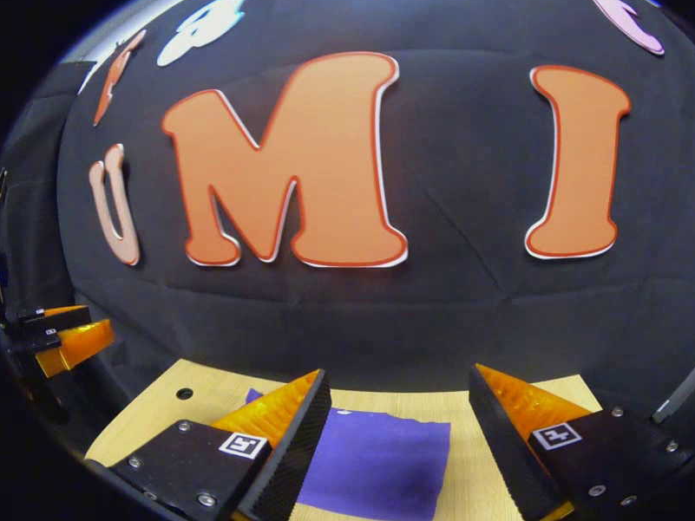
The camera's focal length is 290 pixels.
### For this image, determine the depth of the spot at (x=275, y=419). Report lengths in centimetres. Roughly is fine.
~10 centimetres

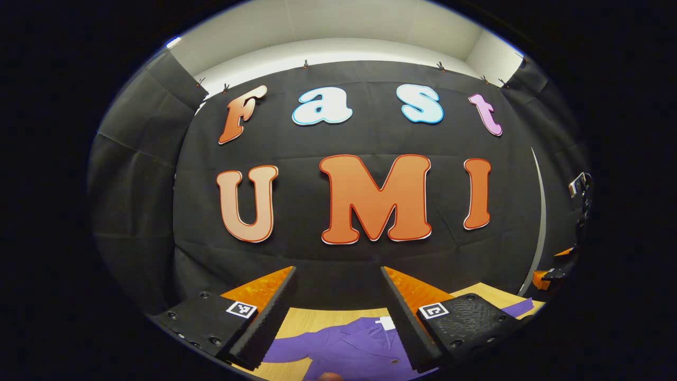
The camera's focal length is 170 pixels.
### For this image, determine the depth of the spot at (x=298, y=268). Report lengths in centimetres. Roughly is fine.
~57 centimetres

